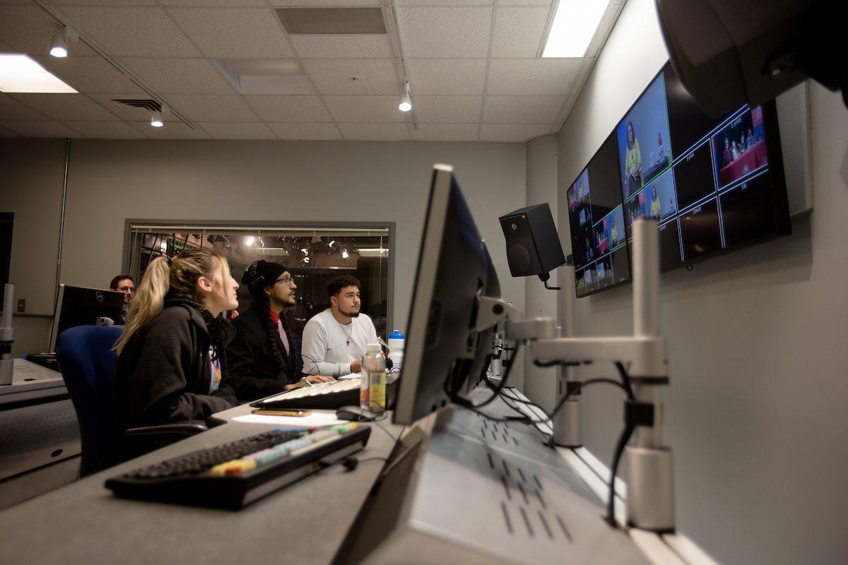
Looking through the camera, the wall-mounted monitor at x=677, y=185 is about 1.91 meters away.
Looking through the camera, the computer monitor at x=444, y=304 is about 0.80 meters away.
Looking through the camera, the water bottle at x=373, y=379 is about 1.61 meters away.
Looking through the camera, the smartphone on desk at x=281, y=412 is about 1.58 meters away.
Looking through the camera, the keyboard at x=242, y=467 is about 0.85 meters away.
